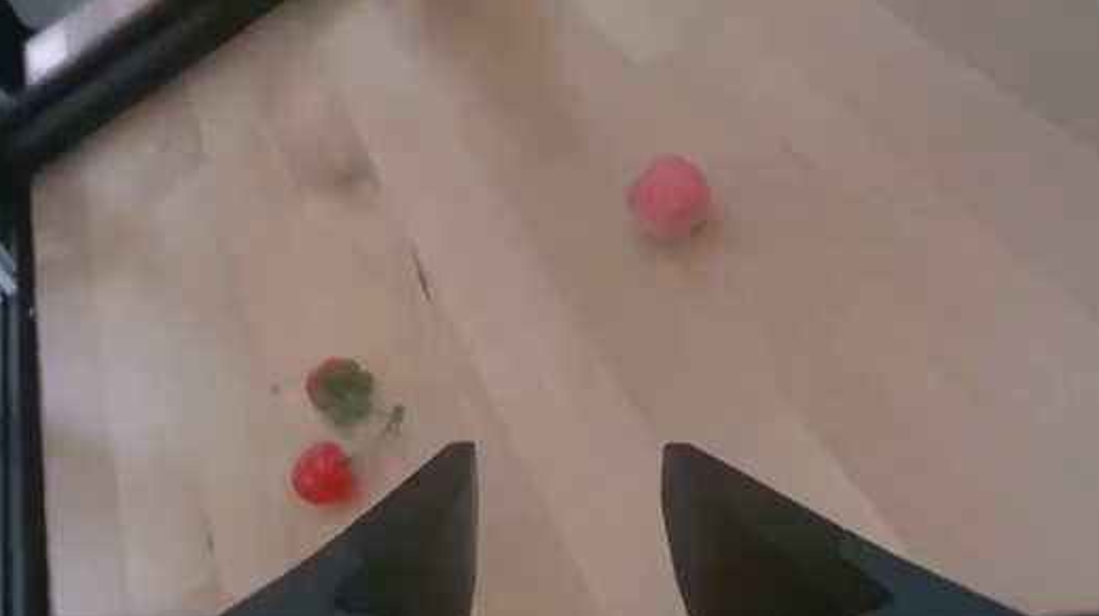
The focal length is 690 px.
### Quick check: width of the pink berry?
Approx. 0.032 m

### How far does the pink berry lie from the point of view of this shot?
Approx. 0.270 m

